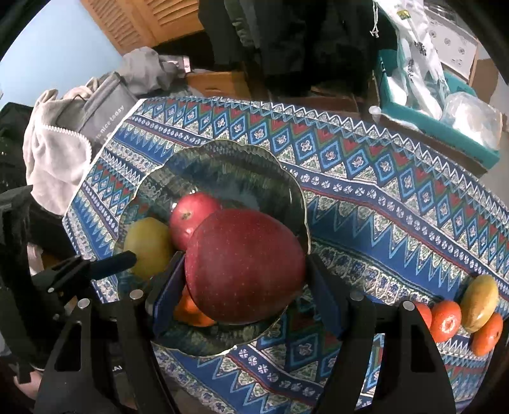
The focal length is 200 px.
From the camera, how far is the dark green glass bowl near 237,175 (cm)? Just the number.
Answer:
24
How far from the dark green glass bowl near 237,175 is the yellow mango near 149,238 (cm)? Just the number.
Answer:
13
